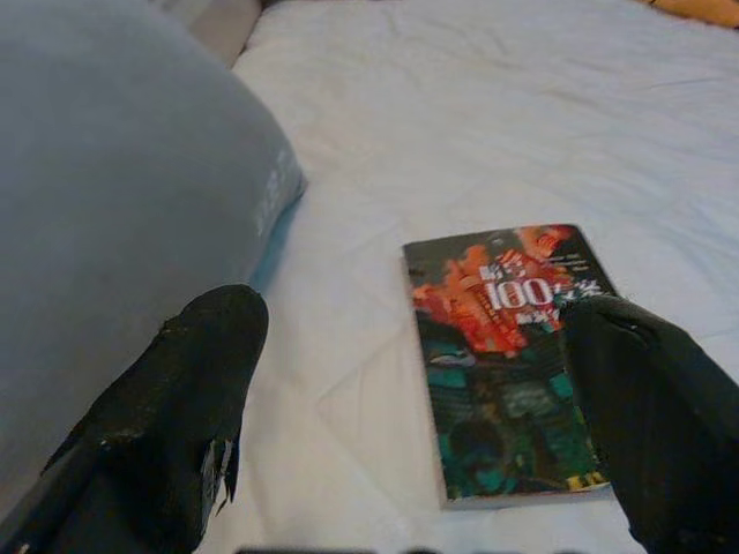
- Need the closer of the spot at pixel (x=542, y=396) and the spot at pixel (x=477, y=140) to the camera.
A) the spot at pixel (x=477, y=140)
B) the spot at pixel (x=542, y=396)
- B
- Estimate the camera's range to the spot at pixel (x=665, y=22).
A) 0.788 metres
B) 0.533 metres
- A
- Check whether the distance from the camera to the spot at pixel (x=268, y=154) is below 0.6 metres.
A) Yes
B) No
- A
- What's the z-distance of the spot at pixel (x=464, y=216) from the camera?
A) 0.428 metres
B) 0.841 metres
- A
- Depth of the spot at pixel (x=418, y=24) from the viewer?
A) 2.186 metres
B) 0.826 metres
C) 0.507 metres
D) 1.344 metres
- B
- For this image, determine the depth of the spot at pixel (x=39, y=312).
A) 0.843 metres
B) 0.395 metres
C) 0.185 metres
D) 1.801 metres
- C
- I'd like to know the distance between the spot at pixel (x=418, y=24) and the spot at pixel (x=268, y=154).
A) 1.731 metres
B) 1.016 metres
C) 2.951 metres
D) 0.596 metres
- D
